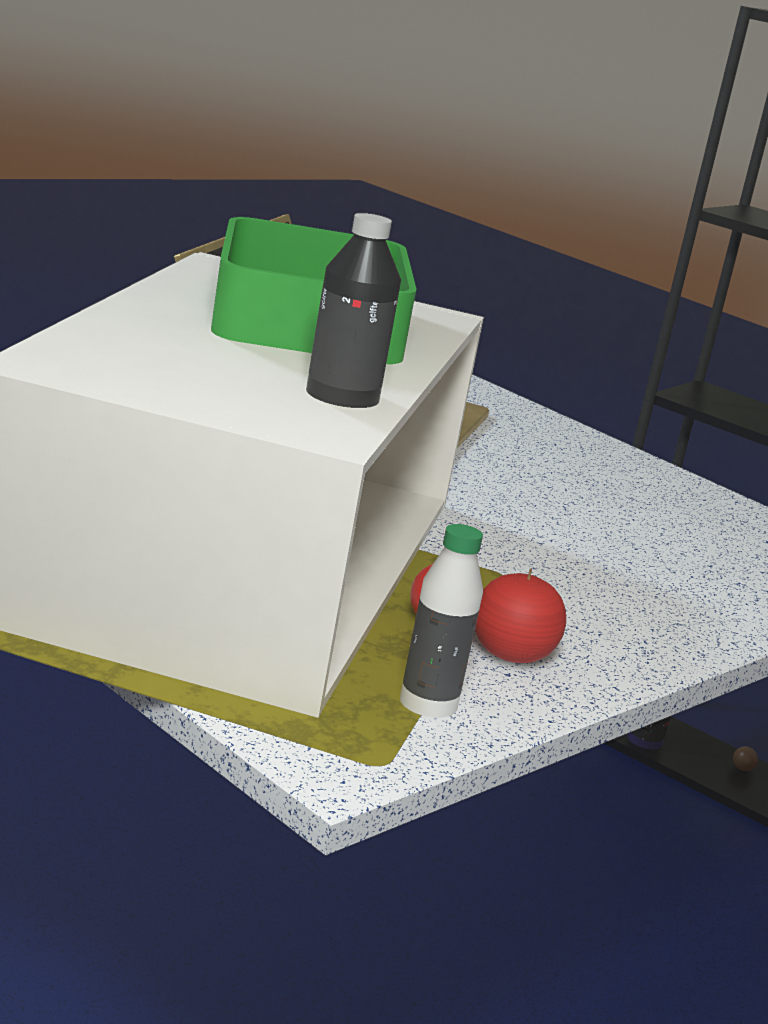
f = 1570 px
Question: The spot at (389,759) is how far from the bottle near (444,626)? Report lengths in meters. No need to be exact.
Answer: 0.1 m

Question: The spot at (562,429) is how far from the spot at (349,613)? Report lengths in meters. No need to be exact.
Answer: 0.7 m

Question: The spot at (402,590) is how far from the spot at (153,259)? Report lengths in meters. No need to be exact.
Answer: 4.2 m

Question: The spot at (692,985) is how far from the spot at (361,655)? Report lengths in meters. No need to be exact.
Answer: 1.1 m

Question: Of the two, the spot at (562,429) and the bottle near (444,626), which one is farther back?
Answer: The spot at (562,429)

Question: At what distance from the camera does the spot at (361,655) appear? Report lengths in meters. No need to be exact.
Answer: 1.4 m

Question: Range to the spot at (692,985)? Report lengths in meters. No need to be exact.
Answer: 2.2 m

